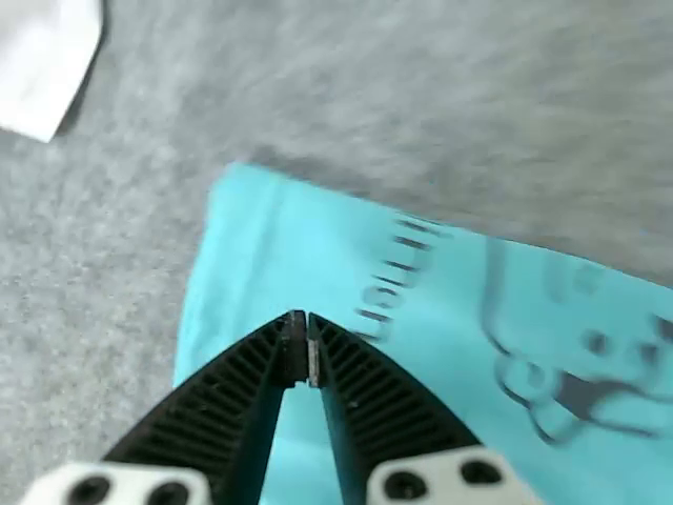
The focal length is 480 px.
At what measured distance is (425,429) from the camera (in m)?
0.085

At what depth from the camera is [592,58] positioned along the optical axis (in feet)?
0.515

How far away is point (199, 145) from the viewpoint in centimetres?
16.1

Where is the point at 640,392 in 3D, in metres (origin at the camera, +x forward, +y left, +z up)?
(0.180, -0.119, -0.055)

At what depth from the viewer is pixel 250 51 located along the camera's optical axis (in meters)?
0.154

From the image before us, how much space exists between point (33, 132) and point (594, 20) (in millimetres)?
186

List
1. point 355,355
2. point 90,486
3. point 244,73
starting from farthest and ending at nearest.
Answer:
1. point 244,73
2. point 355,355
3. point 90,486

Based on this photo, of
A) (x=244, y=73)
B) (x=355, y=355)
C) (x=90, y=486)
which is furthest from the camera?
(x=244, y=73)

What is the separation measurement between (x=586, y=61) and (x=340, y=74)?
0.265 feet

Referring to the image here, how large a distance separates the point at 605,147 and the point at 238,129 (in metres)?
0.126

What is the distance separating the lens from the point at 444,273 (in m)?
0.176

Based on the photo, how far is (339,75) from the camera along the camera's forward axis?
15.7 centimetres

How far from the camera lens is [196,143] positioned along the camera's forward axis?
16.1 centimetres

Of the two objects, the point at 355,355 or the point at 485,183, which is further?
the point at 485,183

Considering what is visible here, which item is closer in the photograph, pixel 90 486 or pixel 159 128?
pixel 90 486

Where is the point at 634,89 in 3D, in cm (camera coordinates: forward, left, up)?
(16.1, -10.4, 5.3)

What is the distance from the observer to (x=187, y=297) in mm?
177

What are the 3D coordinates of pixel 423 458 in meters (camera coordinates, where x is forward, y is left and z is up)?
(0.078, -0.016, -0.034)

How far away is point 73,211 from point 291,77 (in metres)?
0.089

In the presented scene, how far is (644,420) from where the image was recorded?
18.2 cm

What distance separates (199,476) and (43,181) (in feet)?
0.431

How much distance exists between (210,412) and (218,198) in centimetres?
9.1
